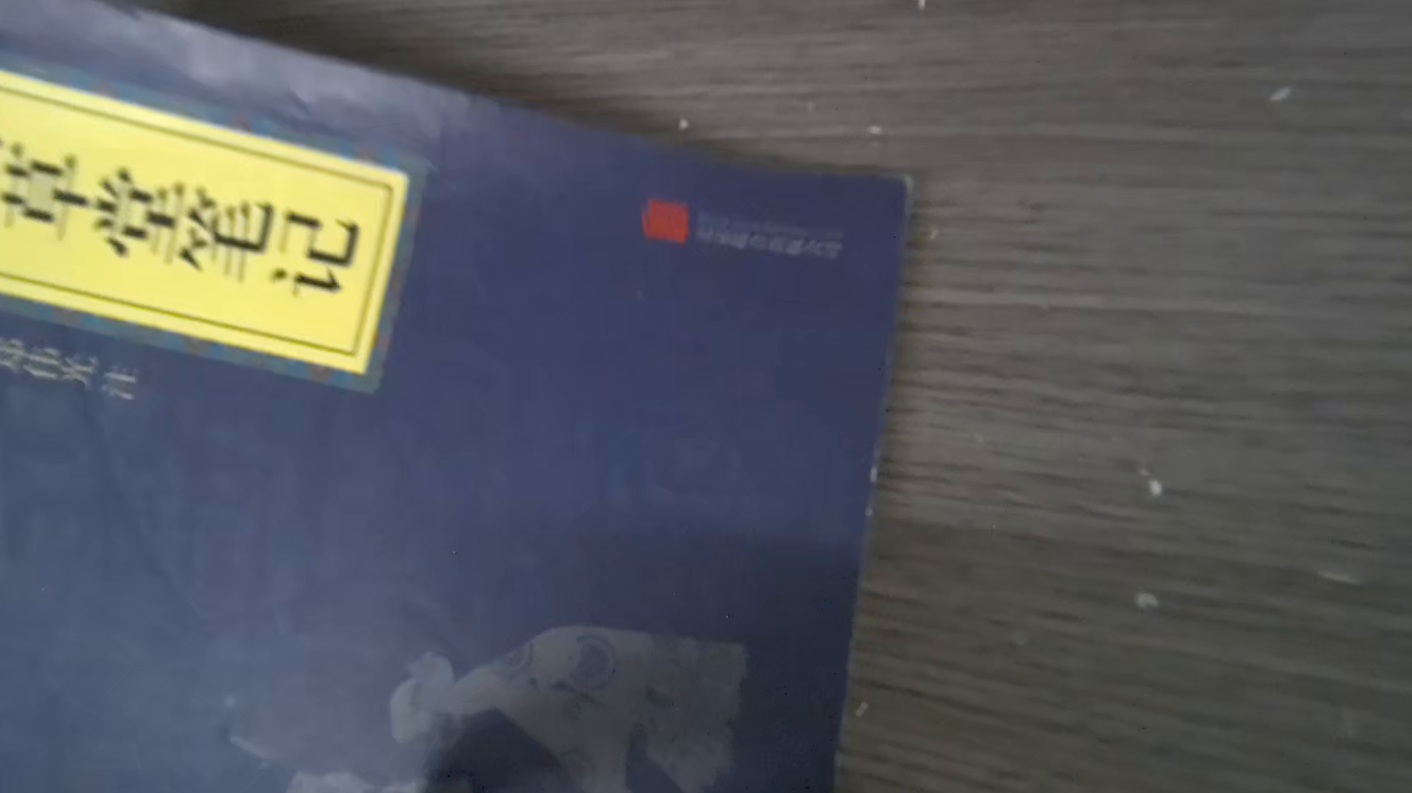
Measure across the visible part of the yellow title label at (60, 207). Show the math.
Real size ~ 3.2 cm
Edges: (37, 302), (90, 93)
Apparent size = sqrt((90 - 37)**2 + (302 - 93)**2) = 216 px
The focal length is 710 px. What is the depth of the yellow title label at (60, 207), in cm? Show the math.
Distance from the camera = focal length * real size / apparent size = 710 * 3.2 / 216 = 10.5 cm
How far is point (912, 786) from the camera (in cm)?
9.6
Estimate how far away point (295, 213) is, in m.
0.111
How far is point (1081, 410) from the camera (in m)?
0.100
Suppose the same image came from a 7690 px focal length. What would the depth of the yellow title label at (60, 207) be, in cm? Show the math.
Distance from the camera = focal length * real size / apparent size = 7690 * 3.2 / 216 = 113.9 cm
